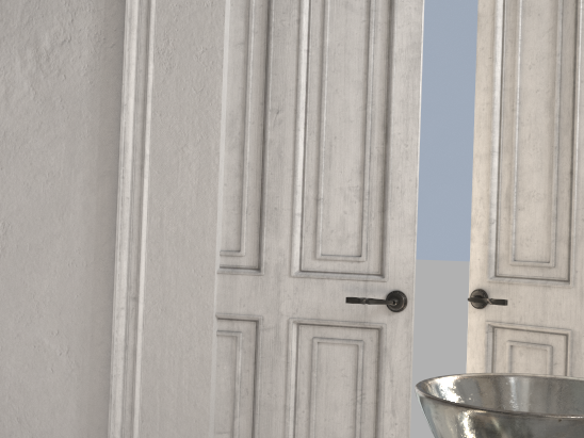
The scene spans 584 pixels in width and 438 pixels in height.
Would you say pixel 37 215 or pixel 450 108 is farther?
pixel 450 108

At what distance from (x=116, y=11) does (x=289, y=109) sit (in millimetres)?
856

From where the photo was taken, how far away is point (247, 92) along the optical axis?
3.69m

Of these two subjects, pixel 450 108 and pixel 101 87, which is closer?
pixel 101 87

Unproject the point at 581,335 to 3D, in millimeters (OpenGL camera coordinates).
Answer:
(1053, -424, -3371)

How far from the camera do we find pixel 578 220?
339 cm

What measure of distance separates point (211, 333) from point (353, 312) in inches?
22.7

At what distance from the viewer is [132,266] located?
3.82m

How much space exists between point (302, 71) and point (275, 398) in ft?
4.07

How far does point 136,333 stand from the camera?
3.79 meters

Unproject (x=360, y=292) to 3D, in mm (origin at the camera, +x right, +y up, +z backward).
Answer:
(255, -271, -3484)

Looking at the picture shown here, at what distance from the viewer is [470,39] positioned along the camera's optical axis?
43007 millimetres

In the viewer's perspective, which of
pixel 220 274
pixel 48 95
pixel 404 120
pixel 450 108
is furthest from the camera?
pixel 450 108

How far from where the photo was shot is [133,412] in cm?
379

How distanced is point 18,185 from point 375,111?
156cm

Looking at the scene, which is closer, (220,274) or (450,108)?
(220,274)

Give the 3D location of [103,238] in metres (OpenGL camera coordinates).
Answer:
(-0.75, -0.08, -3.88)

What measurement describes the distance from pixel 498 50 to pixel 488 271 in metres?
0.87

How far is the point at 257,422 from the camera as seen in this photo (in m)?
3.62

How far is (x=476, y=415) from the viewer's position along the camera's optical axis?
0.39 metres

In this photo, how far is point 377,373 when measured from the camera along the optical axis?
3.47 metres

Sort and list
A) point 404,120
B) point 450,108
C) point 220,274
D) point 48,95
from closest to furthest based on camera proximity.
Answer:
point 404,120 → point 220,274 → point 48,95 → point 450,108

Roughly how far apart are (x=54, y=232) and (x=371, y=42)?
152cm
